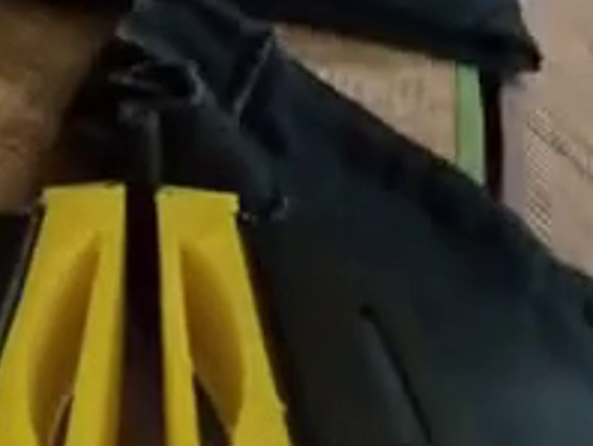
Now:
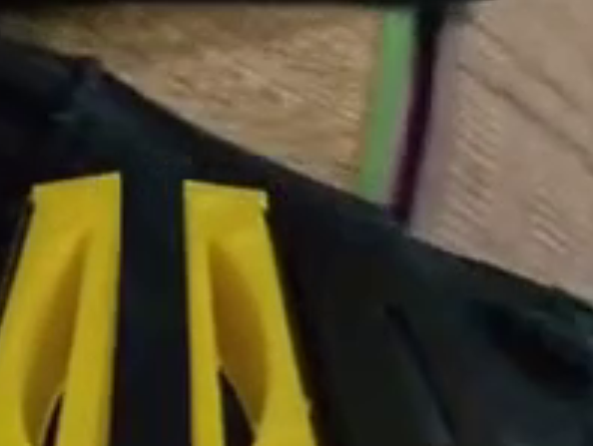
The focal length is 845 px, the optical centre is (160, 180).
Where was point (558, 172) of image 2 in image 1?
out of view
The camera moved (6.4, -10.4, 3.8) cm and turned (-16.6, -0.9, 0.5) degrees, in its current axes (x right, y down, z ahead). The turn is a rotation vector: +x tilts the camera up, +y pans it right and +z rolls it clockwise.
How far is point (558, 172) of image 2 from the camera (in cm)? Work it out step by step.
Match in image 1: out of view, so can't triangulate
Depth ≈ 39.1 cm
